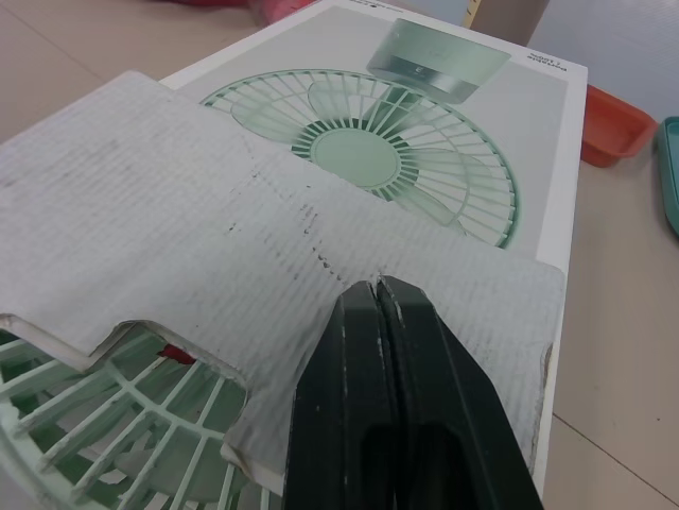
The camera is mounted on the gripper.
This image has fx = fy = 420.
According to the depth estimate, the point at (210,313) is 0.09 meters from the camera.
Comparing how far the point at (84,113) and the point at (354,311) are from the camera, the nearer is the point at (354,311).
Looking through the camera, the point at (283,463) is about 0.08 meters away.
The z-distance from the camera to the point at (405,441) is 0.06 meters.
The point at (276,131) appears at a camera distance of 0.15 meters.
